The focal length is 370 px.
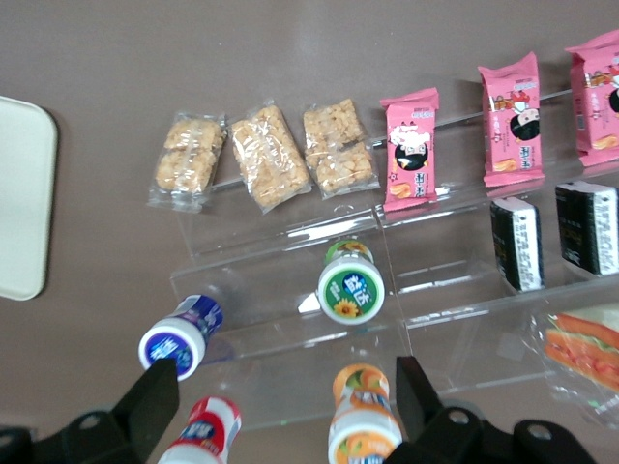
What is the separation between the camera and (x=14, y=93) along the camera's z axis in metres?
0.463

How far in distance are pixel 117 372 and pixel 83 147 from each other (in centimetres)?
31.6

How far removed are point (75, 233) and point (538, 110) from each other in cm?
56.8

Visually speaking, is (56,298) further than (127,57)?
Yes

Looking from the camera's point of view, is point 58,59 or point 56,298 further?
point 56,298

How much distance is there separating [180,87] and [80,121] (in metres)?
0.138

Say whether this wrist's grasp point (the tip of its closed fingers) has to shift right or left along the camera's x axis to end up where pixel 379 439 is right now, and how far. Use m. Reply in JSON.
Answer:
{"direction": "right", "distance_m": 0.056}

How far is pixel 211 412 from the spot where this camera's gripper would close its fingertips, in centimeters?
22.5

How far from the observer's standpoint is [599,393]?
288 mm

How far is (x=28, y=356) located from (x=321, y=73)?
568 millimetres

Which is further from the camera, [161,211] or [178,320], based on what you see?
[161,211]

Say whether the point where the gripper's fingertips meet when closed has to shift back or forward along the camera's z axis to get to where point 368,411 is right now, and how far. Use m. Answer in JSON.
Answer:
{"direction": "forward", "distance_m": 0.120}

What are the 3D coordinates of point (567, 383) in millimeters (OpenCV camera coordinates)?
(215, 128, 313)

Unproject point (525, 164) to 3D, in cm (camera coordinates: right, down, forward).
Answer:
(21.5, -6.9, 37.5)

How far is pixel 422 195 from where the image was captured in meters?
0.395

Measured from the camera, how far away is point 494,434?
0.096 metres

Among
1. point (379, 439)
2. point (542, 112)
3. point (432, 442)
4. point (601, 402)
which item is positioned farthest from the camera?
point (542, 112)

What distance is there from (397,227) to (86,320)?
44.6 centimetres

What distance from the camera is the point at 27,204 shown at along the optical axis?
1.603 ft

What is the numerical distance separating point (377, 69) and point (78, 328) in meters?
0.527

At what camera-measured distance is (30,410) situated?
21.78 inches

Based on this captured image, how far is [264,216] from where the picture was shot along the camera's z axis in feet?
1.542

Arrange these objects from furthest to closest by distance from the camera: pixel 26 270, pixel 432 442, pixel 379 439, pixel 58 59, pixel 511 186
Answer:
pixel 26 270, pixel 58 59, pixel 511 186, pixel 379 439, pixel 432 442

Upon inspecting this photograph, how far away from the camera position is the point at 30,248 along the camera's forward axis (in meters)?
0.500

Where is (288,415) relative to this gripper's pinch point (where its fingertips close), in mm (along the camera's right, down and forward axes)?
(-16, 132, 221)

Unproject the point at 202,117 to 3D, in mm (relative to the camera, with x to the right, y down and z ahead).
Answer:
(-134, -140, 449)

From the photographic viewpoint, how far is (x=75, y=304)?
0.515 metres
